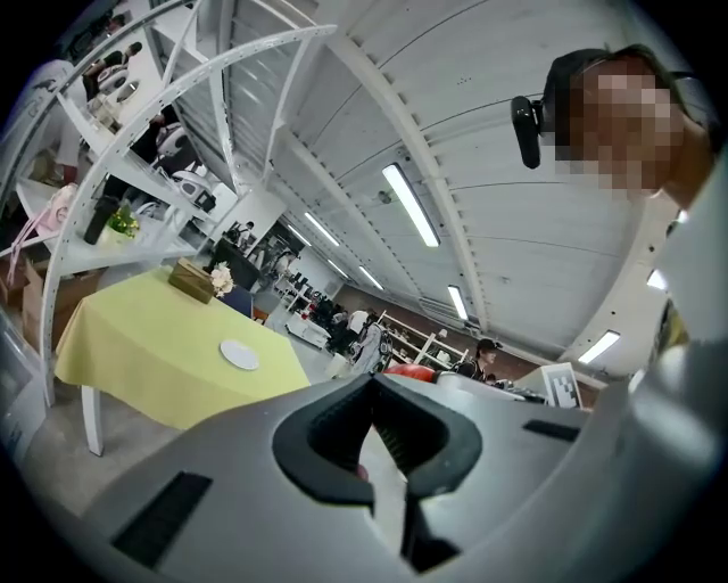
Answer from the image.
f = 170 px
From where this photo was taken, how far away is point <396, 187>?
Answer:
about 1.76 m
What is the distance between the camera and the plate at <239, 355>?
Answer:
about 0.51 m
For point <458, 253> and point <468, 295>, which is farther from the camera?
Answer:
point <468, 295>
